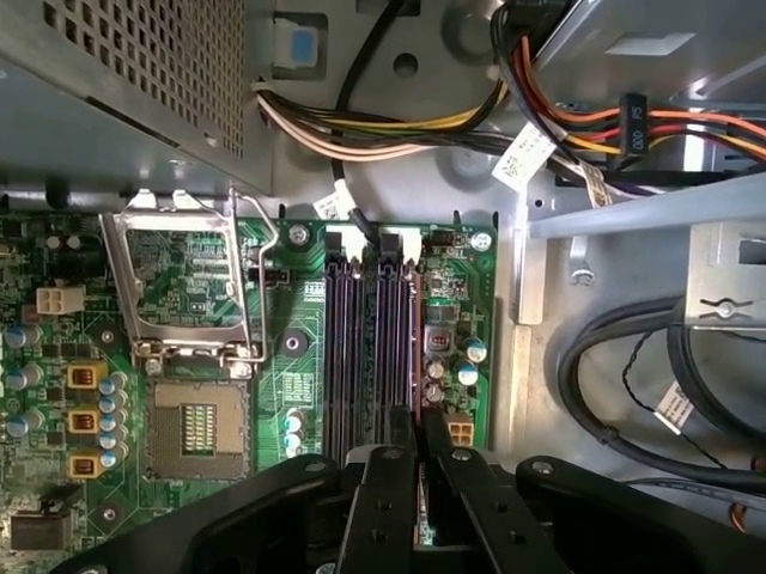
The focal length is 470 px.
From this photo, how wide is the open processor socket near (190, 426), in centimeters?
4 cm.
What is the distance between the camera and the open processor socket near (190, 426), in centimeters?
19 cm.
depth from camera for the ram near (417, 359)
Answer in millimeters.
181 mm.
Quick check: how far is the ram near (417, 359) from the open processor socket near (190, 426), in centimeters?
10 cm.
